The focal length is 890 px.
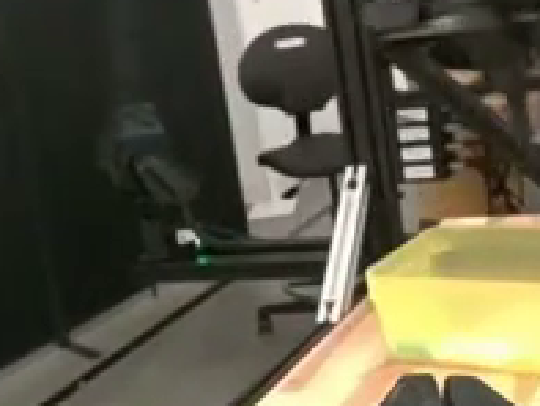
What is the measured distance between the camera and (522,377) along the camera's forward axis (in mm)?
563

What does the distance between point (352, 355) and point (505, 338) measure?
0.432ft

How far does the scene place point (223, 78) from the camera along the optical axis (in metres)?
3.729

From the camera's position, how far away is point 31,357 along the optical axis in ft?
9.515

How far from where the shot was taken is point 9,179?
286.5 cm

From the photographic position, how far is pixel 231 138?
148.33 inches

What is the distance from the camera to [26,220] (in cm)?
290.8

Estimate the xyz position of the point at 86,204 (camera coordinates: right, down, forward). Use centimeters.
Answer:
(-60.8, 1.1, 311.9)

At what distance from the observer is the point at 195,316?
10.334 ft

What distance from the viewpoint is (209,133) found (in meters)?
3.655

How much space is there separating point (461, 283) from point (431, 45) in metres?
0.151

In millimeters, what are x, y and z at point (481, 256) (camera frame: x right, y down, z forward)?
(156, 39, 643)

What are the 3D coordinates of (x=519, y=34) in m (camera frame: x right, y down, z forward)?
(0.135, -0.090, 0.476)

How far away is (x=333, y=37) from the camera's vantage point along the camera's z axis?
31.19 inches
